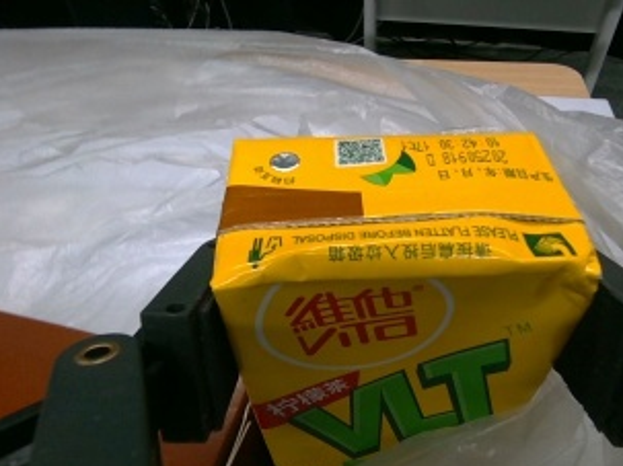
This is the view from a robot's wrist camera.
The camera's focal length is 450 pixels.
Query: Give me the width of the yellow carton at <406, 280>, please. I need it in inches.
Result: 2.3 in
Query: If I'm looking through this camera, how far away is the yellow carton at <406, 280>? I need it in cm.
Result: 6.4 cm
